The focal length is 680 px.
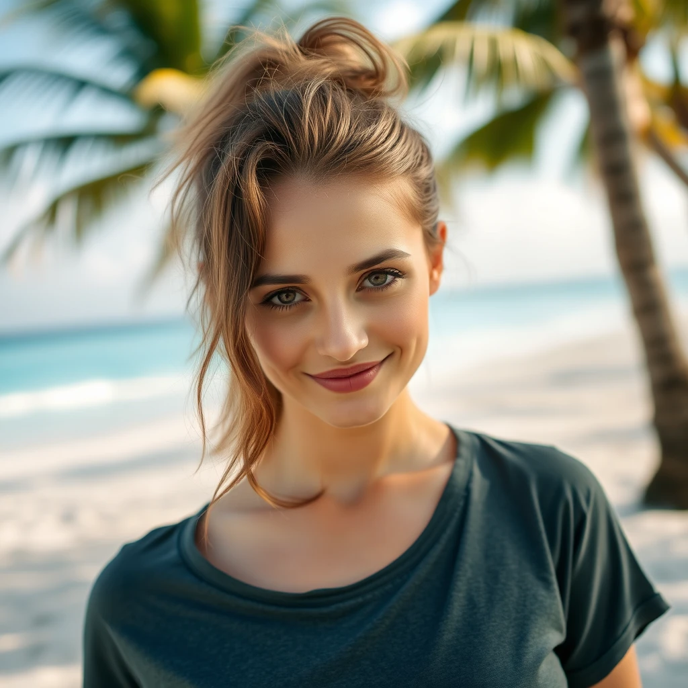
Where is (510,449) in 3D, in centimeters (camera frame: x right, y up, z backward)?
(35, -22, -145)

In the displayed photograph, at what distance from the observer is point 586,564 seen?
130 cm

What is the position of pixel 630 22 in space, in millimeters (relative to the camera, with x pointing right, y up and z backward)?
(1952, 2190, -4652)

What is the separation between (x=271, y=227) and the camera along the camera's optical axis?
4.00 ft

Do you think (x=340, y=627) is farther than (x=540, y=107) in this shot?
No

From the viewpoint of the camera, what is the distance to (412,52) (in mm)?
5180

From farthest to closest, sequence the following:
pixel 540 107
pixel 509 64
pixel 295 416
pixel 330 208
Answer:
pixel 540 107, pixel 509 64, pixel 295 416, pixel 330 208

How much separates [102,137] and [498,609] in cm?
887

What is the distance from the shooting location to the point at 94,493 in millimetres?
7125

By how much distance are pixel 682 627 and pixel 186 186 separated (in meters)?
3.40

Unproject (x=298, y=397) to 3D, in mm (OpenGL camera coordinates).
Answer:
(-86, -101, -1289)

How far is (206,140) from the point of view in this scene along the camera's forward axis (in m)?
1.36

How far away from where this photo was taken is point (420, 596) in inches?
48.8

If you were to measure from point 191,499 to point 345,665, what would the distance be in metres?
5.53

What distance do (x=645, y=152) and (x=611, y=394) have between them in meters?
3.33

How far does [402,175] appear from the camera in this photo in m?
1.31

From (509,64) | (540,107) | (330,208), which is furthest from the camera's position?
(540,107)

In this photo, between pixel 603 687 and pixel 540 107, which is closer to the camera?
pixel 603 687

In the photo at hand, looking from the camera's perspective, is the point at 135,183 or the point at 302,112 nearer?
the point at 302,112

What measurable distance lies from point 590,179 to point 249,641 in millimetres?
10782

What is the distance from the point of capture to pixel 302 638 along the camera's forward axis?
1221 mm

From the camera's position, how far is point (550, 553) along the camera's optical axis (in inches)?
50.3

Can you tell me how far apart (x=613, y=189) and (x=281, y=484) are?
362 centimetres
